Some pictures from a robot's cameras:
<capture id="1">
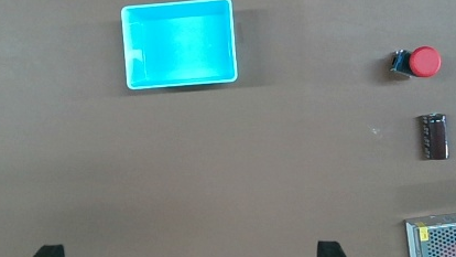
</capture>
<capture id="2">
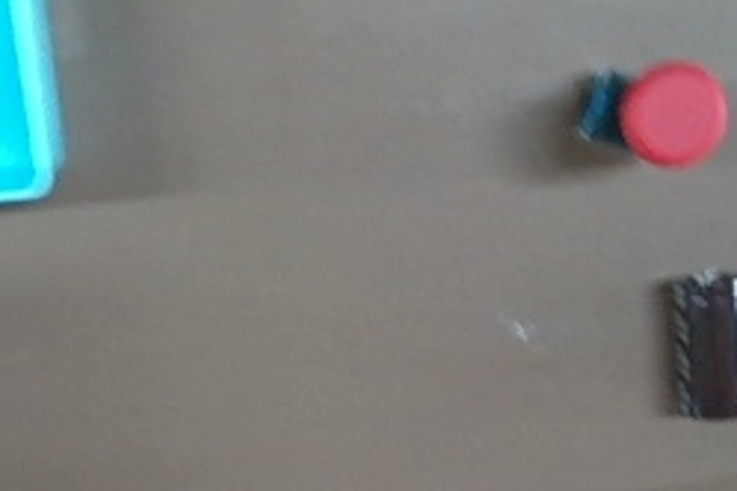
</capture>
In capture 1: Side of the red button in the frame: right.
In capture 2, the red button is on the right.
